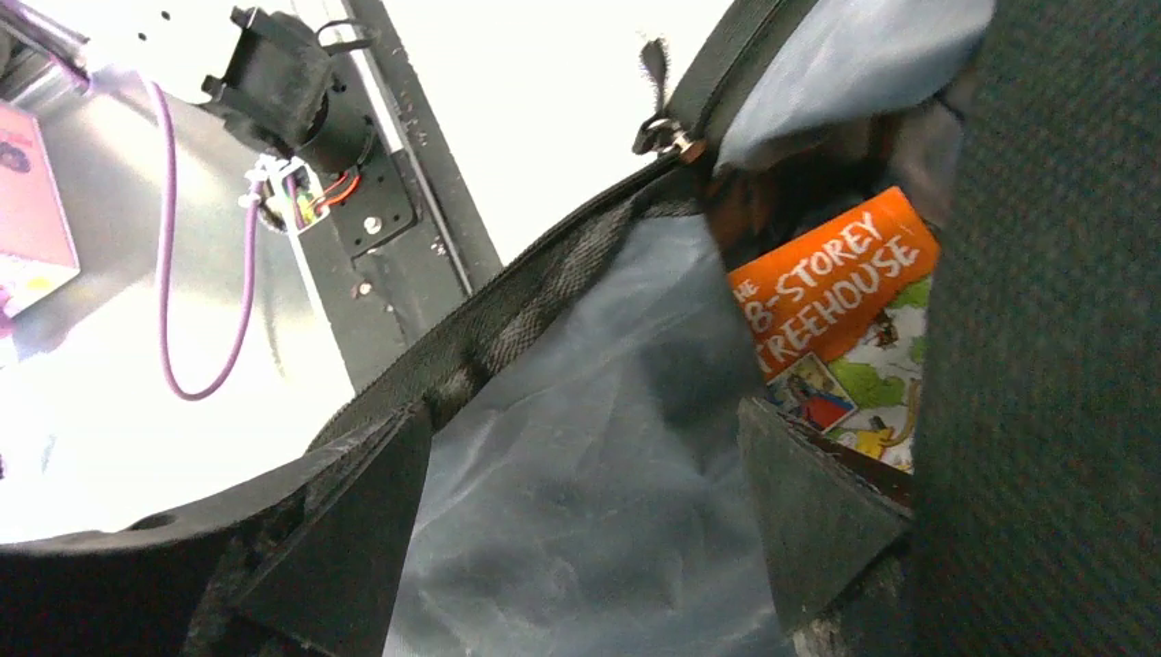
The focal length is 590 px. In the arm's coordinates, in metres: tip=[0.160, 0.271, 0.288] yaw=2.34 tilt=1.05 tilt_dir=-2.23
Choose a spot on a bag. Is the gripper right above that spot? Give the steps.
Bag: at (557, 498)
Spot straight below the gripper: (638, 415)
Error right in the picture: about -0.031 m
Error up in the picture: about -0.030 m
Picture right, in the arm's axes = (cos(yaw), sin(yaw)) = (cos(2.34), sin(2.34)) = (-0.696, 0.718)
Picture up, in the arm's axes = (-sin(yaw), cos(yaw)) = (-0.718, -0.696)
Move = error right * picture right + error up * picture up = -0.031 * (-0.696, 0.718) + (-0.030) * (-0.718, -0.696) = (0.043, -0.001) m
Target = tip + move = (0.160, 0.271) + (0.043, -0.001) = (0.203, 0.270) m
Length of the move = sqrt(0.043^2 + (-0.001)^2) = 0.043 m
Lined up (within 0.02 m)? 0.043 >= 0.02, so no
